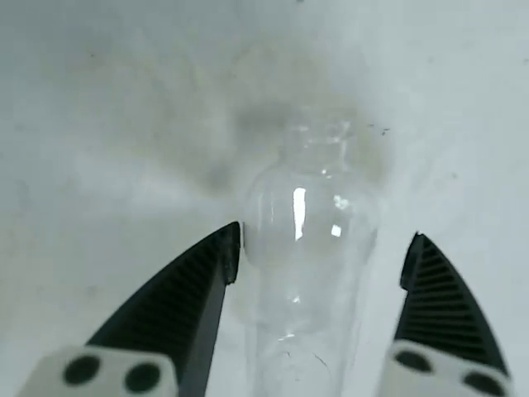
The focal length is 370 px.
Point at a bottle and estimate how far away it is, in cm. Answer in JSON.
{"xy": [311, 217], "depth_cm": 13.5}
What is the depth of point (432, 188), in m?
0.133
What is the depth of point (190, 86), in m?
0.120
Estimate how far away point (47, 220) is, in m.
0.140
